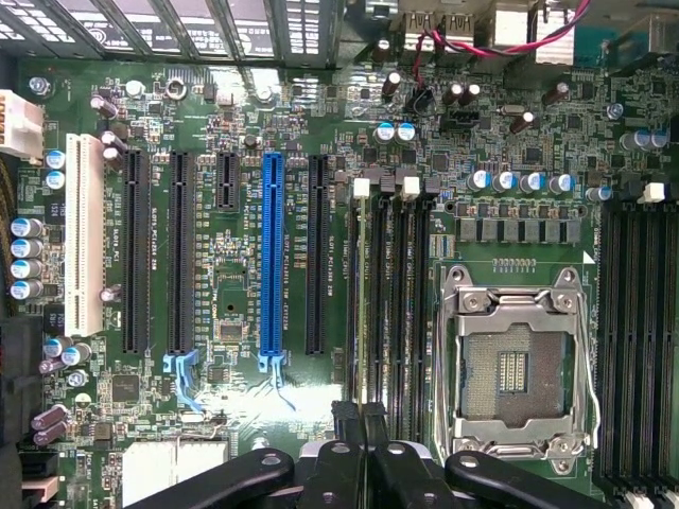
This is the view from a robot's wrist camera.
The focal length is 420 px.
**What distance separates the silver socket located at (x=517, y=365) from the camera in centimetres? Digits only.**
20.3

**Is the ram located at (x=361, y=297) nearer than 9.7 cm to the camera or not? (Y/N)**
N

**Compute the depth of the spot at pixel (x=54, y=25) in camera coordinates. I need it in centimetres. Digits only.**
16.4

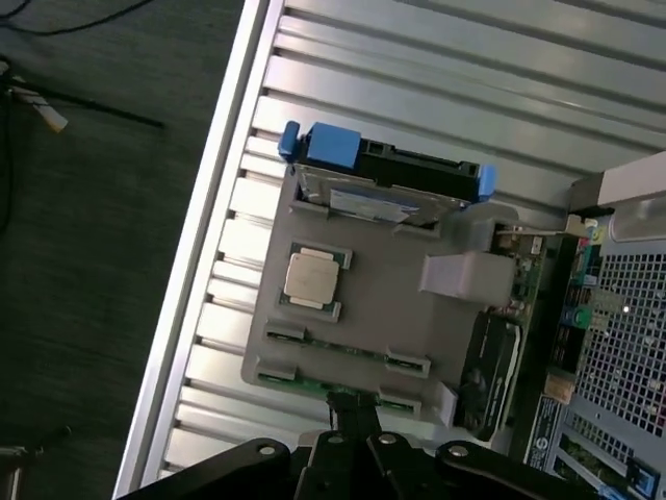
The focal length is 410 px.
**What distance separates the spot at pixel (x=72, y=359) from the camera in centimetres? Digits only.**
121.7

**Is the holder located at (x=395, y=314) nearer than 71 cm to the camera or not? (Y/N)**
Y

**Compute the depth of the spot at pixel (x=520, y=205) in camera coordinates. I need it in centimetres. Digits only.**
38.2

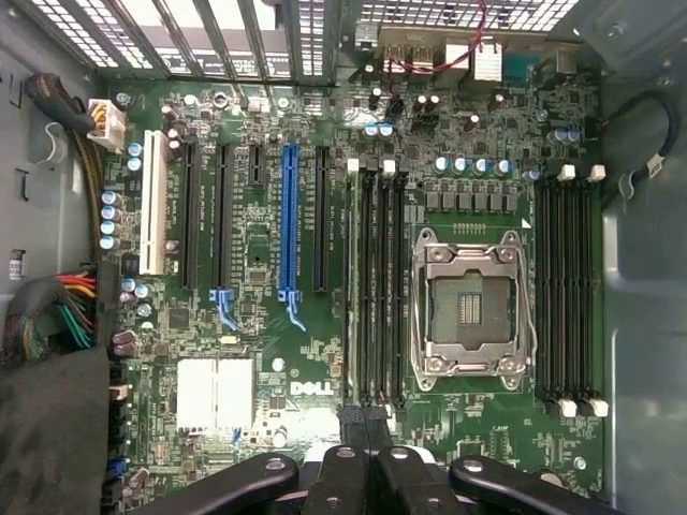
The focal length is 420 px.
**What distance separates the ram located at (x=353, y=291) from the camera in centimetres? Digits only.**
26.5

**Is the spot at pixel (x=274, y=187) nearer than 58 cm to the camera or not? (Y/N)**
Y

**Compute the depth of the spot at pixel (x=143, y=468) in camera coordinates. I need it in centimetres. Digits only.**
25.8

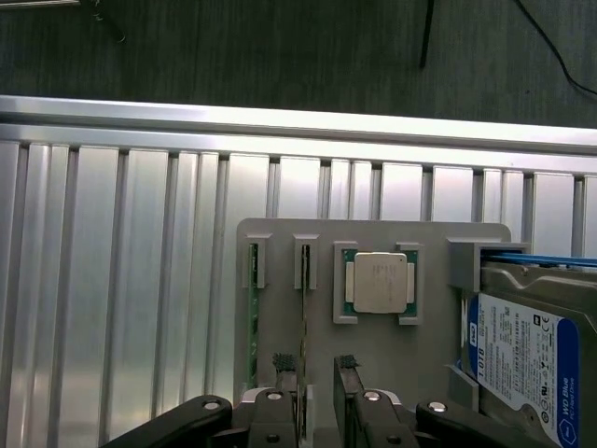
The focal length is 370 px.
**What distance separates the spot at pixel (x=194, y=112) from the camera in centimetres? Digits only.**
28.8

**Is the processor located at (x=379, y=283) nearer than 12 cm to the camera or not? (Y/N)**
N

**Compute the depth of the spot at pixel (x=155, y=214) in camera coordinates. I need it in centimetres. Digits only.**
28.6

